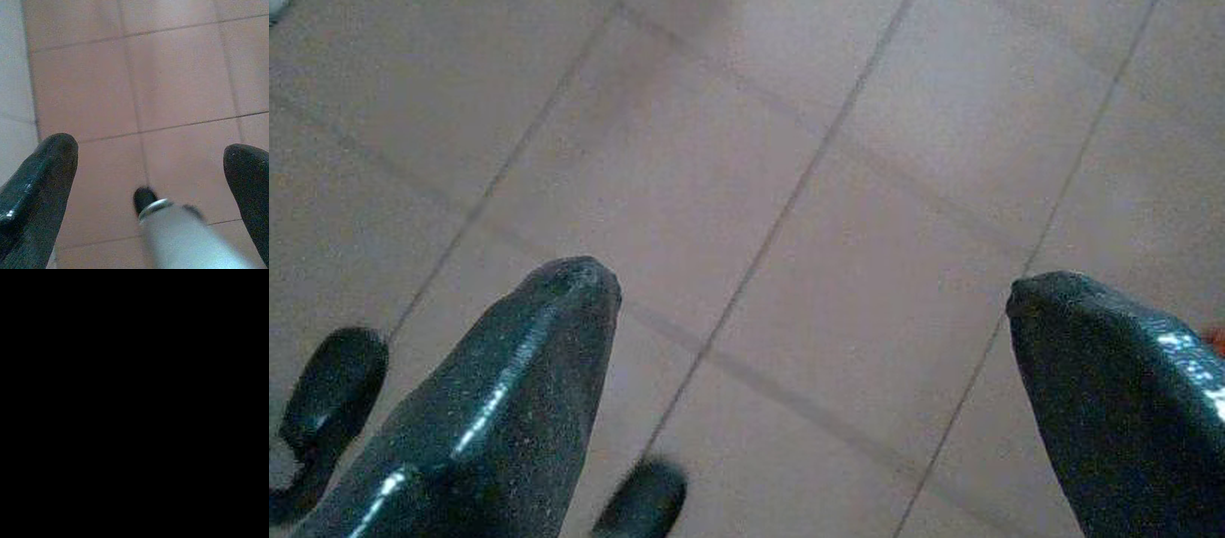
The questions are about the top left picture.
Q: ok so the spot at (27, 76) and the spot at (262, 227), which one is further away from the camera in this shot
A: the spot at (27, 76)
Q: Compare the depth of the reddish-brown floor tiles located at (179, 84) and the spot at (266, 166). Which is farther?
A: the reddish-brown floor tiles located at (179, 84)
Q: How far from the camera would you say the spot at (254, 160) is?
A: 78 millimetres
Q: So how far away from us is the spot at (203, 29) in this picture?
A: 692 millimetres
